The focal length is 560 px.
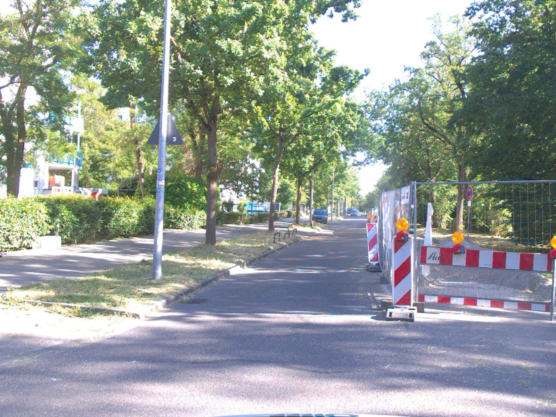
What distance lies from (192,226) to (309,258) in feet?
50.1

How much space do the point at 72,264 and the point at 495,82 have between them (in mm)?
13443

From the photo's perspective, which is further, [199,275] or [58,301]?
[199,275]

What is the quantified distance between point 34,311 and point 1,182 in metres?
21.1

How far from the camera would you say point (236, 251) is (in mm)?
18421

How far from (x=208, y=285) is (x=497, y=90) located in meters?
9.64

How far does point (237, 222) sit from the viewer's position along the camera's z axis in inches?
1799

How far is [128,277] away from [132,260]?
13.0ft

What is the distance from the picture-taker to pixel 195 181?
35.4 metres

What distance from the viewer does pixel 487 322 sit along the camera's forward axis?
8.18 m

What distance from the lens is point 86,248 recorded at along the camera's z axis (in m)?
18.1

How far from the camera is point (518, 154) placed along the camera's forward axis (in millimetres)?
22128

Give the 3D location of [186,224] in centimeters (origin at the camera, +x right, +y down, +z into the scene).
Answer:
(-520, 85, 3192)

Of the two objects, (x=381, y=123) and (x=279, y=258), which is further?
(x=381, y=123)

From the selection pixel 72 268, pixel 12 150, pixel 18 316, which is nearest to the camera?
pixel 18 316

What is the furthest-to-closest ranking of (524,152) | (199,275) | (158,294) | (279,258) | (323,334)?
1. (524,152)
2. (279,258)
3. (199,275)
4. (158,294)
5. (323,334)

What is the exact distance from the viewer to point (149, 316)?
8766 millimetres

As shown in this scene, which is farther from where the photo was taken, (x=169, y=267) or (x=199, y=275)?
(x=169, y=267)

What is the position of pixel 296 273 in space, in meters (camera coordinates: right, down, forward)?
(0.47, 1.60, 14.60)

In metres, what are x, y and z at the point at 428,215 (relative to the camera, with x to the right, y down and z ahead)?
(15.01, 0.70, 55.57)

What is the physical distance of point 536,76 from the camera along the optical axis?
16315 mm

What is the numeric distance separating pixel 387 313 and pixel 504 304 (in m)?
1.85

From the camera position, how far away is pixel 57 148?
87.2ft
